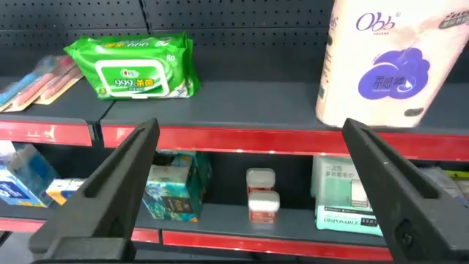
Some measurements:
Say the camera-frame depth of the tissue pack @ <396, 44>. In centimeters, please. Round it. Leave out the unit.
29
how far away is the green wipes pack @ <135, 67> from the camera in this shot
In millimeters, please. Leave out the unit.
395
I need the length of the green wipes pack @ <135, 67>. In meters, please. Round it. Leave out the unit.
0.19
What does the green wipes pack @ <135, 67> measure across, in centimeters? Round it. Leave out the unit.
11
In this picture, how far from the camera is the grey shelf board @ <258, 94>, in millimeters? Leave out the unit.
447
